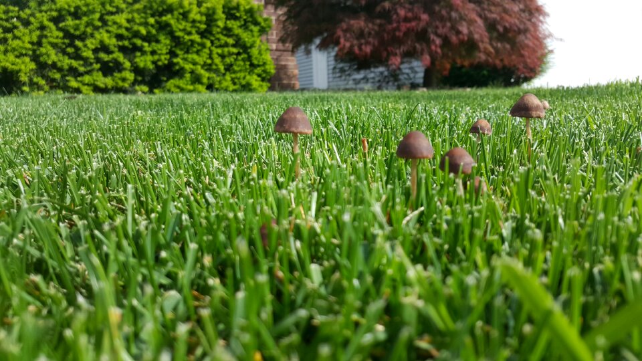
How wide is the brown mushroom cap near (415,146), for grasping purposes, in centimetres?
2.0 centimetres
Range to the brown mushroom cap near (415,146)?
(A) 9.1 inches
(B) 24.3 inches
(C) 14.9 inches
C
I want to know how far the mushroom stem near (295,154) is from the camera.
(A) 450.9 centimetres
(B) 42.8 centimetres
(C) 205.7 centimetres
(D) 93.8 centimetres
B
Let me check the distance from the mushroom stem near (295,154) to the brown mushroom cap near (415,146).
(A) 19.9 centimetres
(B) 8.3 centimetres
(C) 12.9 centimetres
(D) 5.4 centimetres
B
